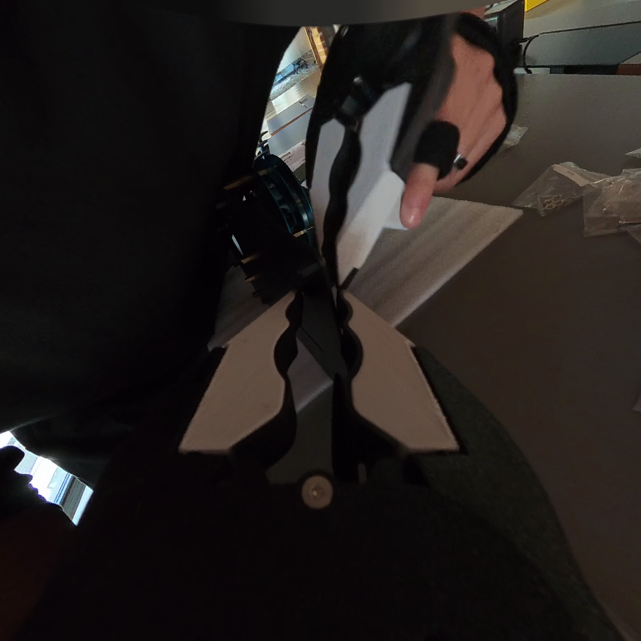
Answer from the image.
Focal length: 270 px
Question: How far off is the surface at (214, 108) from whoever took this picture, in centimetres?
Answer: 20.6 centimetres.

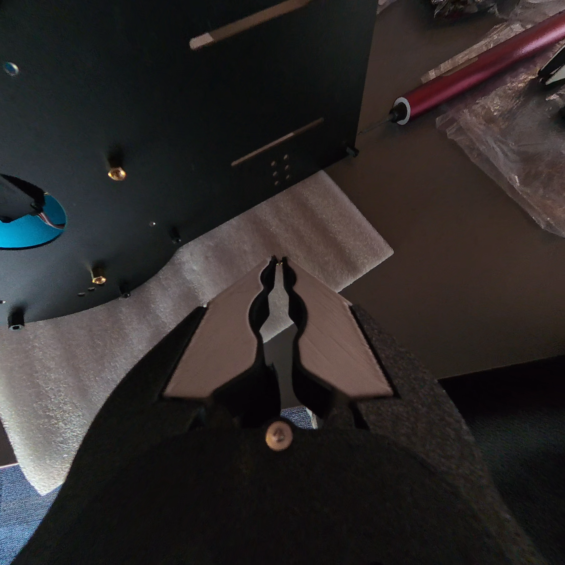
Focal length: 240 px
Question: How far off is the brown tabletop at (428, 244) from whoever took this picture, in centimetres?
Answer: 16.9 centimetres.

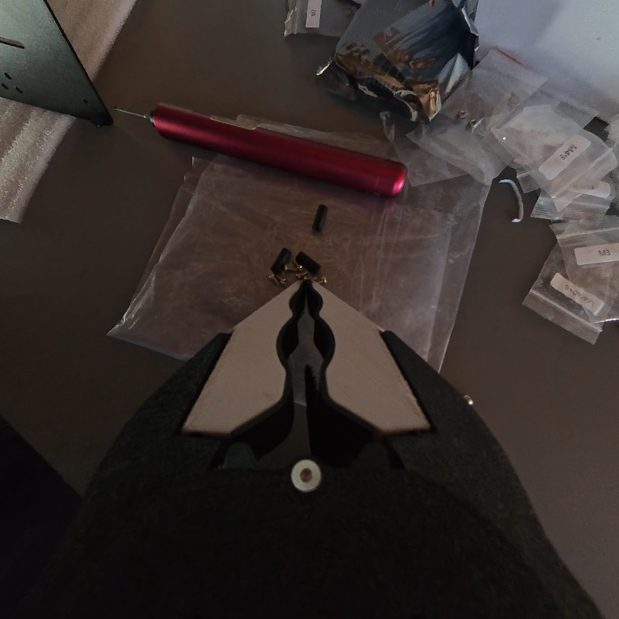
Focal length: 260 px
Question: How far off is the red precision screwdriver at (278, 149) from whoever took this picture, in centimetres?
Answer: 15.9 centimetres.

